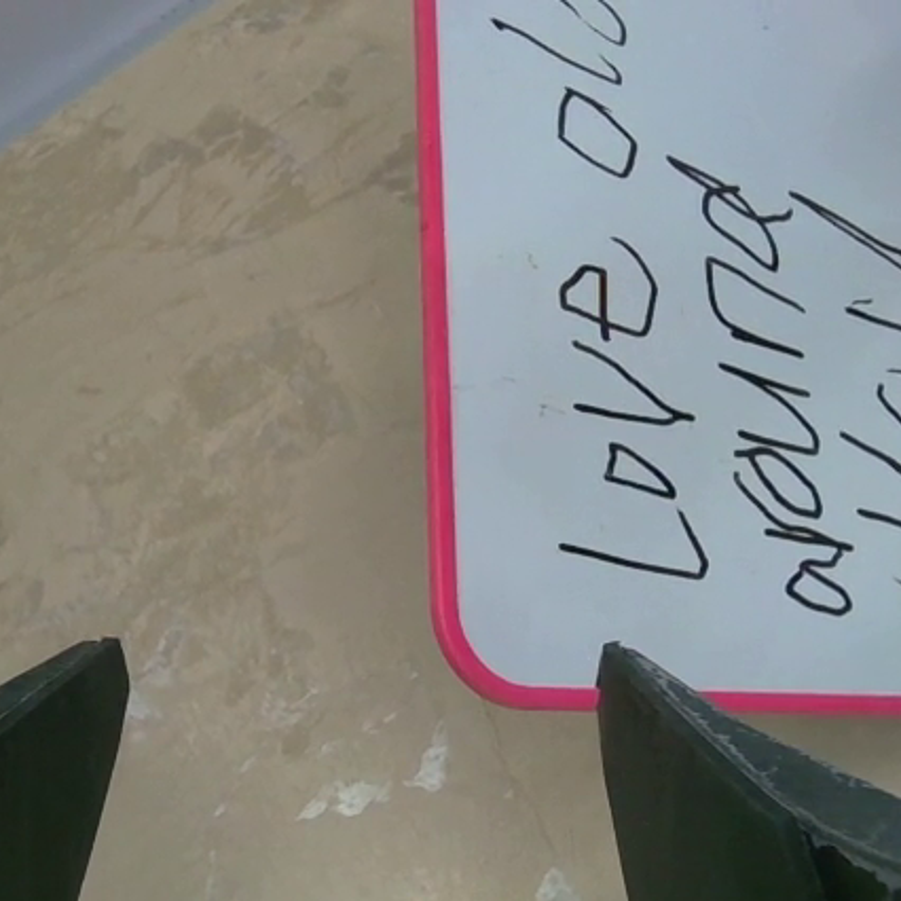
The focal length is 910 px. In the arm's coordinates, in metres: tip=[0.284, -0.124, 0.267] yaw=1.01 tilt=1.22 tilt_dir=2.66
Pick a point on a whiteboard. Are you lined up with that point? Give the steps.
Whiteboard: pixel (760, 487)
Going straight down, the gripper lands at: (512, 788)
Gap right in the picture ≈ 0.093 m
Gap up in the picture ≈ 0.080 m
Picture right, in the arm's axes = (cos(yaw), sin(yaw)) = (cos(1.01), sin(1.01)) = (0.532, 0.847)
Picture up, in the arm's axes = (-sin(yaw), cos(yaw)) = (-0.847, 0.532)
Move = gap right · picture right + gap up · picture up = 0.093 · (0.532, 0.847) + 0.080 · (-0.847, 0.532) = (-0.018, 0.121) m
Goal = tip + move = (0.284, -0.124) + (-0.018, 0.121) = (0.266, -0.003) m
Distance to move = √((-0.018)² + 0.121²) = 0.122 m
Lined up (within 0.02 m)? 0.122 ≥ 0.02, so no
